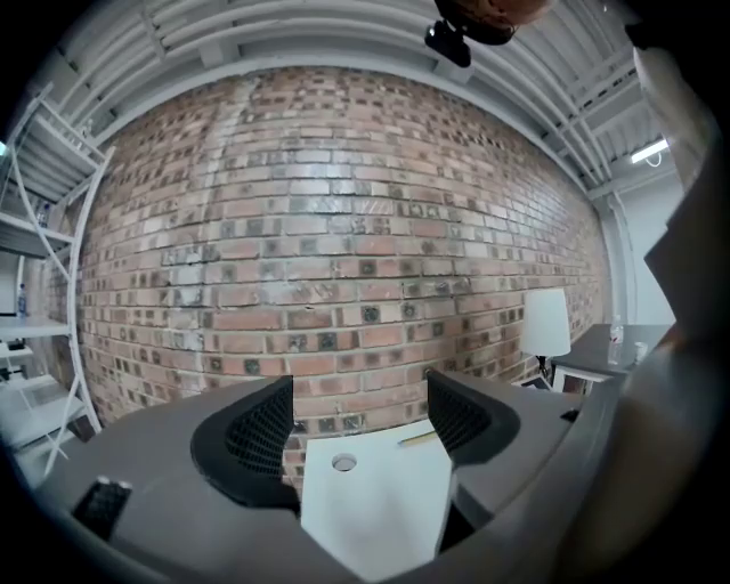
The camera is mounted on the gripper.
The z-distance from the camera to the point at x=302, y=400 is 15.5 inches.
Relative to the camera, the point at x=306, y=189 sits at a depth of 17.0 inches.
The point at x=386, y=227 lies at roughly 18.5 inches from the camera.
